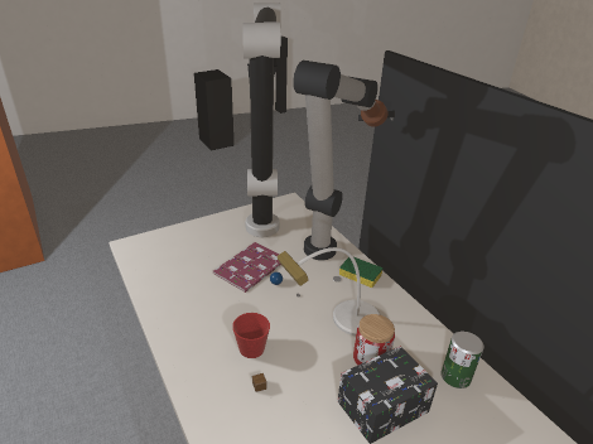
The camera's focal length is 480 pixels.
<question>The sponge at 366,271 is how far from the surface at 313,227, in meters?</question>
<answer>about 0.21m</answer>
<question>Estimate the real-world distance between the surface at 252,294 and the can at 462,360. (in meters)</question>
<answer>about 0.56m</answer>
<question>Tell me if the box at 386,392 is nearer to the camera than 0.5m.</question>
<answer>no</answer>
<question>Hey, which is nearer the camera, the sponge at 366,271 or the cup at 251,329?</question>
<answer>the cup</answer>
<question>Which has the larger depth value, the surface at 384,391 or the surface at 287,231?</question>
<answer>the surface at 287,231</answer>
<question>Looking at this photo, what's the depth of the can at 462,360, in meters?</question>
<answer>about 1.06m</answer>
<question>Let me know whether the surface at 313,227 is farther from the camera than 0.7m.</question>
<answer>yes</answer>
